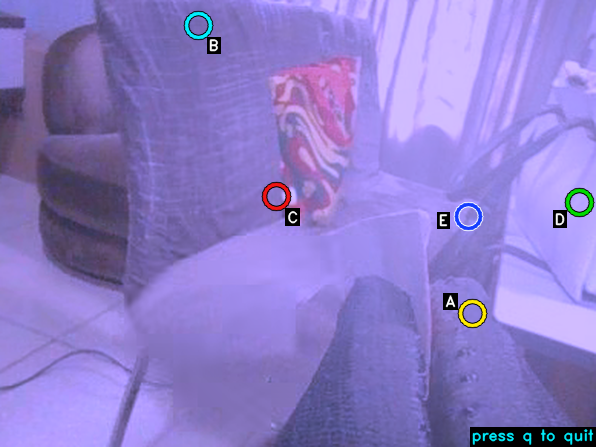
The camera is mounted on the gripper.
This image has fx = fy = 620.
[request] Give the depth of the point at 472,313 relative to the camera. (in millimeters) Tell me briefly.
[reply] Somewhere near 82 millimetres.
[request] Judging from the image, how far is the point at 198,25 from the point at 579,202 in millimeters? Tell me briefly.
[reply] Roughly 669 millimetres.
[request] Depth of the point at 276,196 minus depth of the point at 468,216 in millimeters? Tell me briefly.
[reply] The gap is 391 millimetres.
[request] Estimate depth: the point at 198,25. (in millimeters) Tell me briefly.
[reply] Close to 986 millimetres.
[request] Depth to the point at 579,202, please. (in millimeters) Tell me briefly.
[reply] Close to 529 millimetres.
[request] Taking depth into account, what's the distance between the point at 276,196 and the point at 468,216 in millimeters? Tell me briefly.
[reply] roughly 472 millimetres
